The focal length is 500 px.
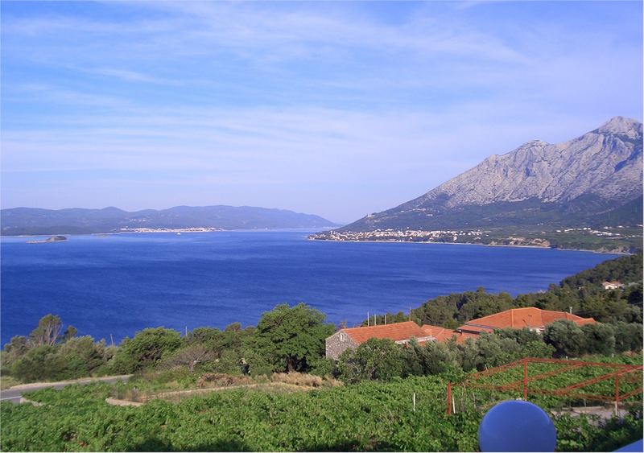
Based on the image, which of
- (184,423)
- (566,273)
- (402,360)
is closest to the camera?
(184,423)

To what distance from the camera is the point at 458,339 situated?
57.9ft

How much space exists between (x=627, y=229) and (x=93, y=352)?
275ft

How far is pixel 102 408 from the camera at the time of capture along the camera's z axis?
25.4 feet

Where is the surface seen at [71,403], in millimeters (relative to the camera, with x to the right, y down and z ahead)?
(-4428, 3127, 8836)

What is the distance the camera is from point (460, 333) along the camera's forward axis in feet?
64.5

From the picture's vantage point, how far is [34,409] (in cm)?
820

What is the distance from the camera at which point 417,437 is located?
5.12 m

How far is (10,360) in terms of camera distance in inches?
725

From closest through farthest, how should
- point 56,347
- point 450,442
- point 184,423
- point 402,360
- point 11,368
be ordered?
1. point 450,442
2. point 184,423
3. point 402,360
4. point 11,368
5. point 56,347

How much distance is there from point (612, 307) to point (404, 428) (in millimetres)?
17786

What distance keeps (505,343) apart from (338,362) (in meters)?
4.38

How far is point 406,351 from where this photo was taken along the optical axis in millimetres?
12234

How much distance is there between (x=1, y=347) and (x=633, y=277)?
37768mm

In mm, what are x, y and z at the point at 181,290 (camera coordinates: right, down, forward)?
(-12581, 5696, 44812)

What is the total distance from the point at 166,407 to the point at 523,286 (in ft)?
144

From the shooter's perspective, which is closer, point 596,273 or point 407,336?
point 407,336

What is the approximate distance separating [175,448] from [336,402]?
2530 millimetres

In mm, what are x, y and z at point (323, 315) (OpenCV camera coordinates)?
(41, 3008, 16844)

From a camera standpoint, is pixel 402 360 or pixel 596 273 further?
pixel 596 273

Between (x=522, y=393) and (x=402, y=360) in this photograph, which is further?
(x=402, y=360)

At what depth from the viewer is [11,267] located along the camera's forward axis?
62.8 m

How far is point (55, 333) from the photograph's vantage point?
2464cm
